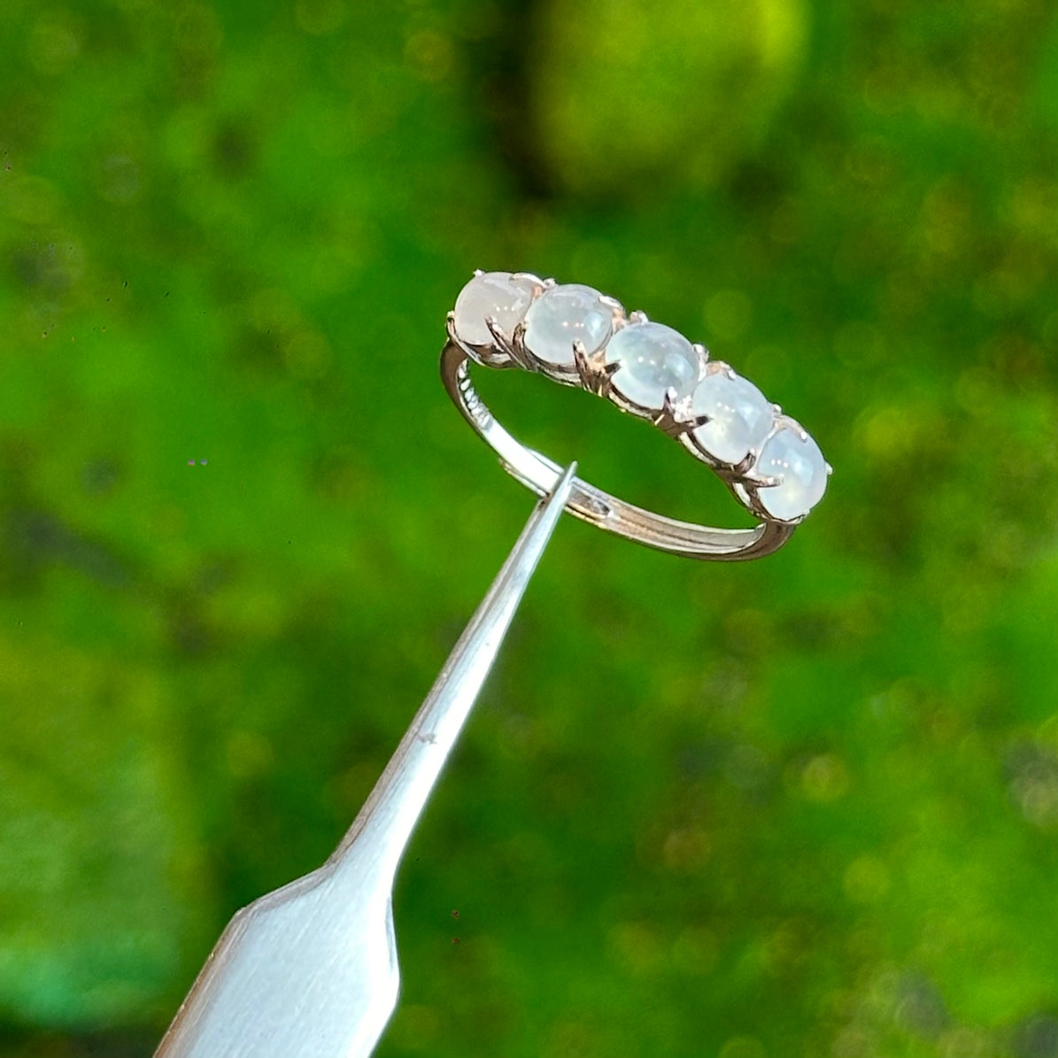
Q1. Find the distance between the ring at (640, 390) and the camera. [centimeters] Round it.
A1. Roughly 9 cm.

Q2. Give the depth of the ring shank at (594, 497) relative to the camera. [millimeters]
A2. Looks like 98 mm.

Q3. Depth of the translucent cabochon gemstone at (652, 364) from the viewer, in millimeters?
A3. 88 mm.

